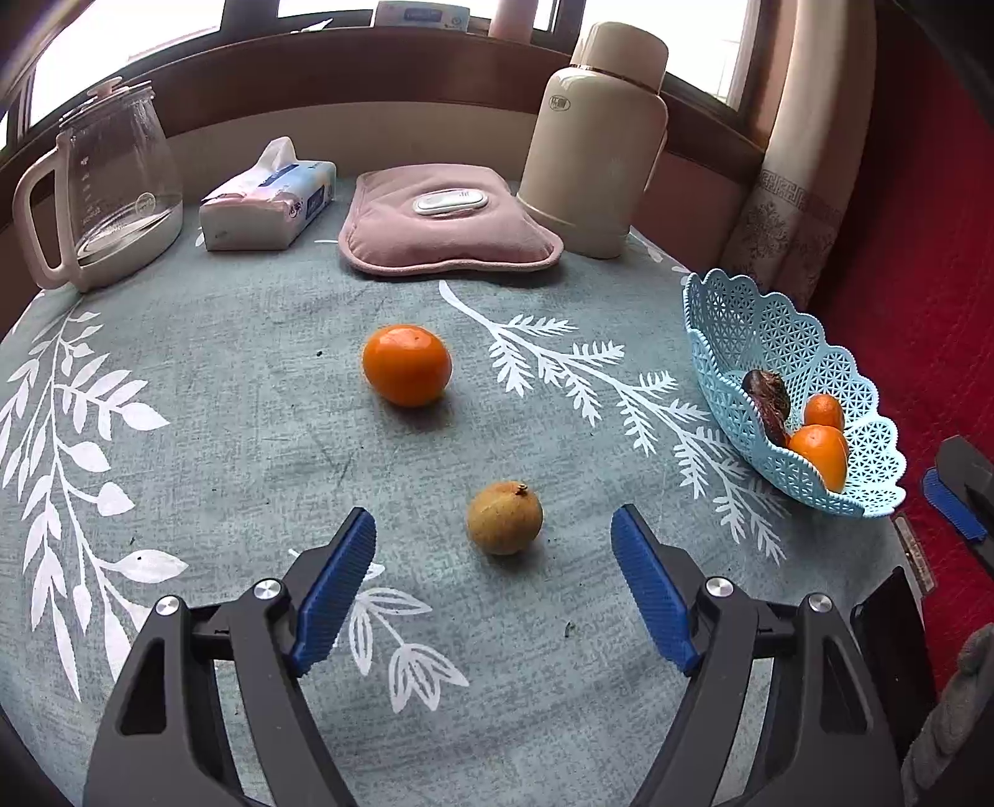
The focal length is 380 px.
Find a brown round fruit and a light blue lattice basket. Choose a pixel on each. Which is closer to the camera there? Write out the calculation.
Brown round fruit: at (505, 511), depth ≈ 12.9 cm
Light blue lattice basket: at (740, 329), depth ≈ 26.4 cm
Comparison: 12.9 < 26.4
Closer: brown round fruit
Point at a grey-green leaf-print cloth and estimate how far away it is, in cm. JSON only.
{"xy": [194, 427], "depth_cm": 14.5}
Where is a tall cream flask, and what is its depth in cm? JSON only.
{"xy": [598, 141], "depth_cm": 26.7}
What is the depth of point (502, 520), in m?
0.13
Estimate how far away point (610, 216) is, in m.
0.32
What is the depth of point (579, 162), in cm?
28.6
